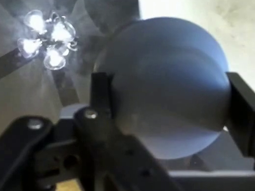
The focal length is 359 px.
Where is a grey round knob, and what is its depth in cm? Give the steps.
Position in the image: (169, 105)
Endpoints: (146, 19), (192, 154)
Apparent span = sqrt((192 - 146)**2 + (154 - 19)**2) = 143 px
Physical span ~ 6.4 cm
Depth = focal length * physical span / apparent span = 359 * 6.4 / 143 = 16.1 cm
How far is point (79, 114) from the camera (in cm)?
12.6
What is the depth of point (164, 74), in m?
0.15
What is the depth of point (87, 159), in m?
0.11
